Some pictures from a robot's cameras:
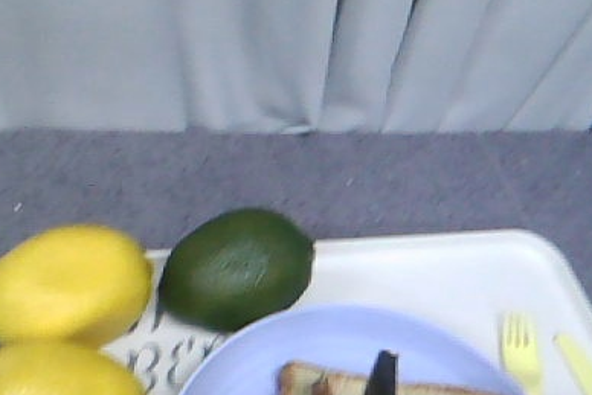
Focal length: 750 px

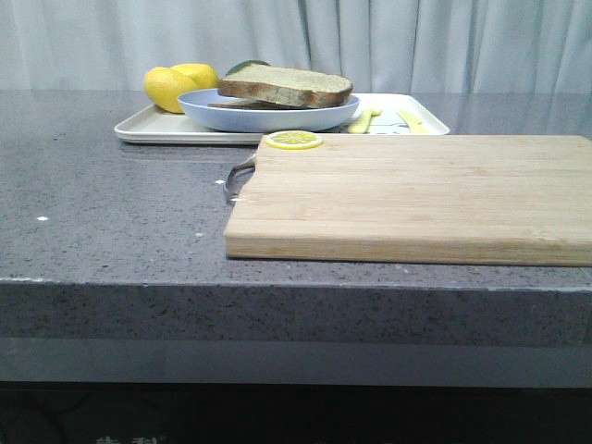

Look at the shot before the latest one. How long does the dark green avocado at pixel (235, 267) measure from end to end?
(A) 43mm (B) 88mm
B
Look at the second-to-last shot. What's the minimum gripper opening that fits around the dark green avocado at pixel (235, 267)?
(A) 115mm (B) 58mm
B
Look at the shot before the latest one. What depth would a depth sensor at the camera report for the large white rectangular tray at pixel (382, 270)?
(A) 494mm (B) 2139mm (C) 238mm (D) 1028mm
A
